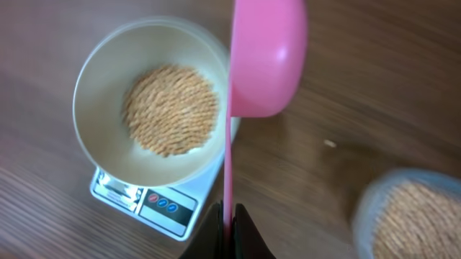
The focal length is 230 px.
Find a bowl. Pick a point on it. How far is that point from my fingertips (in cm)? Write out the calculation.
Where the fingertips would meet: pixel (227, 214), depth ≈ 9.5 cm
Bowl: pixel (157, 42), depth ≈ 26.4 cm
Forward = object depth - fingertip depth = 26.4 - 9.5 = 16.9 cm
Right of the fingertips ≈ -8.0 cm
Down from the fingertips ≈ -13.4 cm
Total distance = √(forward² + right² + down²) = √(16.9² + (-8.0)² + (-13.4)²) = 23.0 cm
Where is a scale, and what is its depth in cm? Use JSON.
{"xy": [166, 207], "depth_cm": 30.3}
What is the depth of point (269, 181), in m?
0.31
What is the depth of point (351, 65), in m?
0.31
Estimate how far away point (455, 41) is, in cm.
29.9
